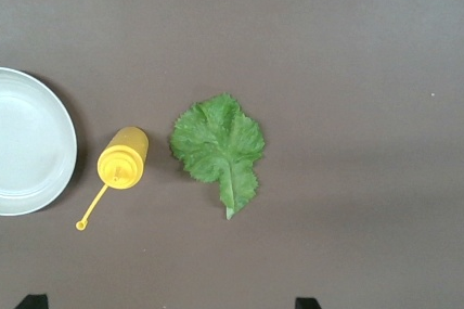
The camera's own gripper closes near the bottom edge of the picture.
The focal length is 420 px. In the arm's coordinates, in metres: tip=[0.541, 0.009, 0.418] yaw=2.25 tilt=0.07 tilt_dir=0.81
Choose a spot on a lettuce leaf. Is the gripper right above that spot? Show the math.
Lettuce leaf: at (219, 145)
Spot straight below the gripper: (189, 145)
Offset right in the image ≈ 0.039 m
Offset up in the image ≈ -0.001 m
Image right, in the arm's axes = (cos(yaw), sin(yaw)) = (cos(2.25), sin(2.25)) = (-0.628, 0.778)
Image up, in the arm's axes = (-sin(yaw), cos(yaw)) = (-0.778, -0.628)
Move = offset right × image right + offset up × image up = 0.039 × (-0.628, 0.778) + (-0.001) × (-0.778, -0.628) = (-0.024, 0.031) m
New position = tip + move = (0.541, 0.009) + (-0.024, 0.031) = (0.517, 0.040) m
Distance to move = √((-0.024)² + 0.031²) = 0.039 m
Lined up (within 0.02 m)? 0.039 ≥ 0.02, so no
